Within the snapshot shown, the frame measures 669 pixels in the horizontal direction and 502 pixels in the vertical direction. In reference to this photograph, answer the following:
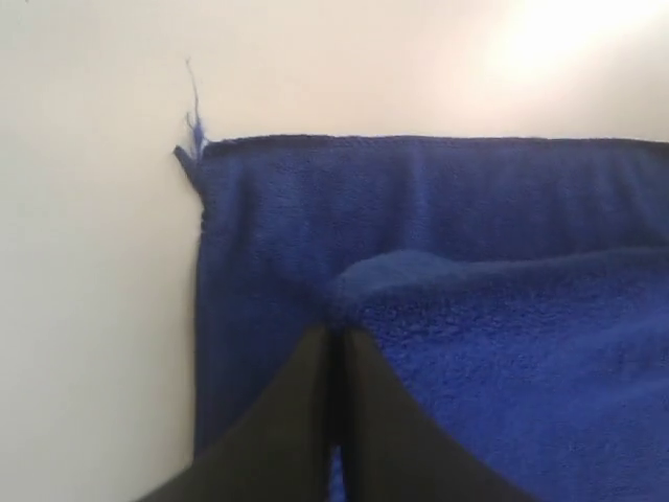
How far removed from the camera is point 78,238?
0.710 feet

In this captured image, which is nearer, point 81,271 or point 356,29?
point 81,271

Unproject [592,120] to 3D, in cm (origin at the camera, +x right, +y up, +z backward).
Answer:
(14.4, 6.0, -29.0)

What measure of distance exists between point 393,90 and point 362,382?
7.97 inches

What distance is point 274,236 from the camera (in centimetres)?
23.4

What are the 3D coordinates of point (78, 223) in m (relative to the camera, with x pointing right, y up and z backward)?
(-0.107, 0.002, -0.218)

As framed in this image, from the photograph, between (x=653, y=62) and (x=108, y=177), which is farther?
(x=653, y=62)

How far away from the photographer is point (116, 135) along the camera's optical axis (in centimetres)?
22.9

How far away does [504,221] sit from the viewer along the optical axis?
0.272 meters

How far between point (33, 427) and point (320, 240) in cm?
13.6

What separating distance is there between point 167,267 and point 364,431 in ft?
0.542

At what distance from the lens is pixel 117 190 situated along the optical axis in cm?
22.4

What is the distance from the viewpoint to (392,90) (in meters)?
0.265

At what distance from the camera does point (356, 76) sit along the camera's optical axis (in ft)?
0.861

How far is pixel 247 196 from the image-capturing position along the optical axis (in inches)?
9.33

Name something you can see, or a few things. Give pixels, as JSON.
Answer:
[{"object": "towel", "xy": [502, 346]}]
